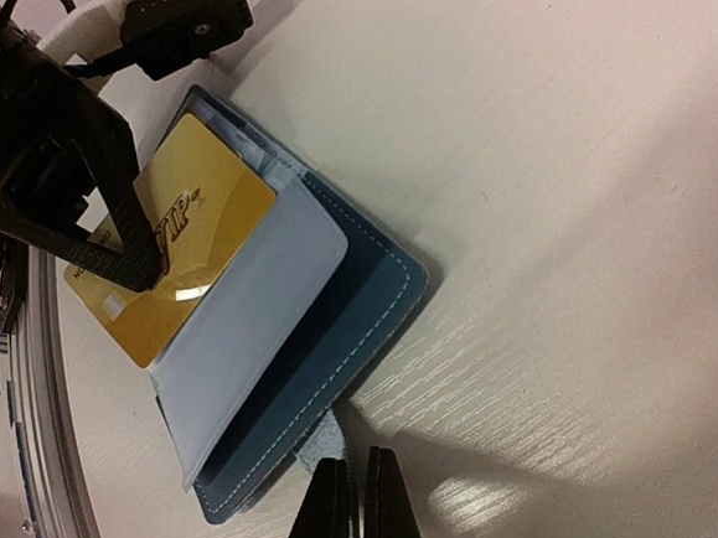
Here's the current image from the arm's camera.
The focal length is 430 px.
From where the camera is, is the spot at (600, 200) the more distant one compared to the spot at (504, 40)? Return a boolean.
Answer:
false
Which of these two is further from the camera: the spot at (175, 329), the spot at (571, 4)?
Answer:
spot at (175, 329)
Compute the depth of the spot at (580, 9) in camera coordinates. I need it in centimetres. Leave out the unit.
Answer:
9
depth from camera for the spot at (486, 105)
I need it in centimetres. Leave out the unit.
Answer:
10
